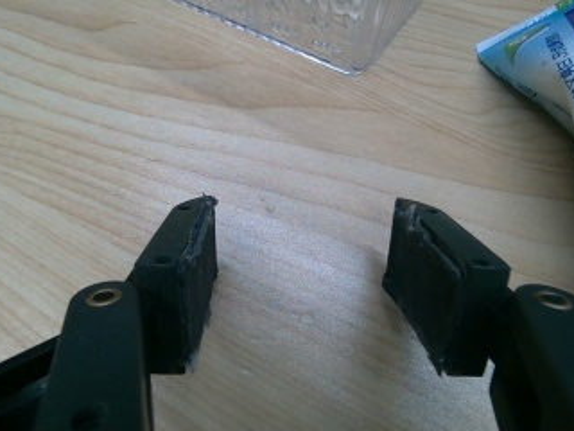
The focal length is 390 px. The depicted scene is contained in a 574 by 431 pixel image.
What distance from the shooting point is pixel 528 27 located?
0.14 metres

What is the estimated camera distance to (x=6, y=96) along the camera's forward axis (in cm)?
13.8

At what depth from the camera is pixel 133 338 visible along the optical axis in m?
0.06

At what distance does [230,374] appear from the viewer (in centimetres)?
9.5

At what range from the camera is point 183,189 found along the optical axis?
0.397 feet

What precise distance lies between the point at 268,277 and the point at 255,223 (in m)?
0.02

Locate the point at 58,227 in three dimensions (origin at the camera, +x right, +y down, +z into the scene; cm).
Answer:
(-6.8, 0.3, 11.3)

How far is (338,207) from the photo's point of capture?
0.394 ft

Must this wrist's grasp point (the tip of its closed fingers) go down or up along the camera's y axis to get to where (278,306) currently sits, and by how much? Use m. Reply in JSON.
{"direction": "down", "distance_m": 0.018}

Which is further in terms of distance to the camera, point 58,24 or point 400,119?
point 58,24

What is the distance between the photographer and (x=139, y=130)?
0.13 m

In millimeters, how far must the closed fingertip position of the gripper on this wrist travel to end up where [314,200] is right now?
14

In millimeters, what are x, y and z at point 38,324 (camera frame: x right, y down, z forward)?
(-65, 28, 99)

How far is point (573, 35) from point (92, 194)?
0.496 ft

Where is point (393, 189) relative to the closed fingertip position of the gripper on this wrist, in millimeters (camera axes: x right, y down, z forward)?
(29, -15, 11)

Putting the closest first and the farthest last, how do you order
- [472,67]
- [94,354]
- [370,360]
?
[94,354] < [370,360] < [472,67]

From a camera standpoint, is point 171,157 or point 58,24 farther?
point 58,24

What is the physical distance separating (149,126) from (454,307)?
11.0cm

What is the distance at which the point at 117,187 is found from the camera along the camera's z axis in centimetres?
12.1

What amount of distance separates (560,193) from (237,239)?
0.338 ft

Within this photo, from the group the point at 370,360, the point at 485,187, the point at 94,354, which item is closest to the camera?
the point at 94,354

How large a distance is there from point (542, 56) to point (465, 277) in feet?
0.30

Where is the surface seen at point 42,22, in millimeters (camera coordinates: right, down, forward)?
(-104, -82, 160)

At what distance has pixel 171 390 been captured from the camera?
9.3cm

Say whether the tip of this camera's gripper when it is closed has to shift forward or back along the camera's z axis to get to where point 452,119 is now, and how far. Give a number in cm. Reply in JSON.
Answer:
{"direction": "forward", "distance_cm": 2.7}

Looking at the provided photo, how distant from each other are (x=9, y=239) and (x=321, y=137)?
0.333ft

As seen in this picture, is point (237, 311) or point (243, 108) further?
point (243, 108)
